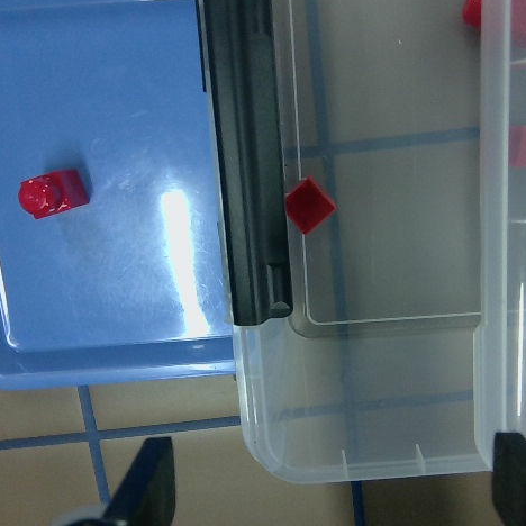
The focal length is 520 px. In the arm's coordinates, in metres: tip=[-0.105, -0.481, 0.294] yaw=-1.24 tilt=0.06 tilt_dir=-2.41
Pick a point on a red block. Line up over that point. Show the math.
Red block: at (53, 193)
Where the gripper would land: (298, 268)
Error right in the picture ≈ -0.184 m
Error up in the picture ≈ 0.070 m
Picture right, in the arm's axes = (cos(yaw), sin(yaw)) = (cos(-1.24), sin(-1.24)) = (0.325, -0.946)
Picture up, in the arm's axes = (-sin(yaw), cos(yaw)) = (0.946, 0.325)
Move = error right · picture right + error up · picture up = -0.184 · (0.325, -0.946) + 0.070 · (0.946, 0.325) = (0.006, 0.197) m
Goal = tip + move = (-0.105, -0.481) + (0.006, 0.197) = (-0.099, -0.284) m
Length of the move = √(0.006² + 0.197²) = 0.197 m
Lined up to begin with (within 0.02 m)? 0.197 ≥ 0.02, so no
